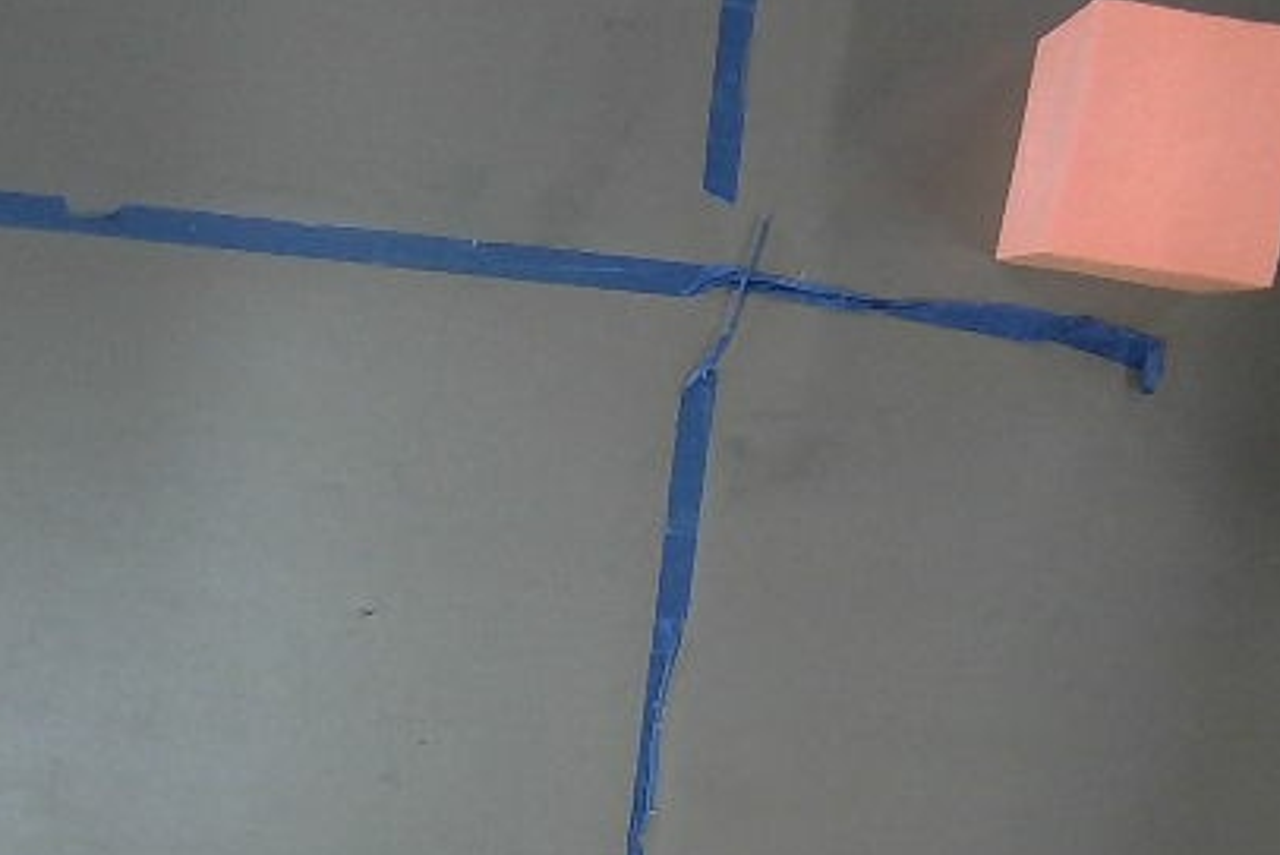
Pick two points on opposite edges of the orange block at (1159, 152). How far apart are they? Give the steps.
Physical size ≈ 6.6 cm
Opposite edges: (1134, 279), (1188, 10)
Size in pixels = √((1188 − 1134)² + (279 − 10)²) = 274 px
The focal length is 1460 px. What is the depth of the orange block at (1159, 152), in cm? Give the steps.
Distance from the camera = focal length × physical size / size in pixels = 1460 × 6.6 / 274 = 35.2 cm
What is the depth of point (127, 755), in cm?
45.8
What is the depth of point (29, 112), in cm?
42.2
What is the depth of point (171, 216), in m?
0.427
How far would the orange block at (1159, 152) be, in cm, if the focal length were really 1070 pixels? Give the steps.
Distance from the camera = focal length × physical size / size in pixels = 1070 × 6.6 / 274 = 25.8 cm
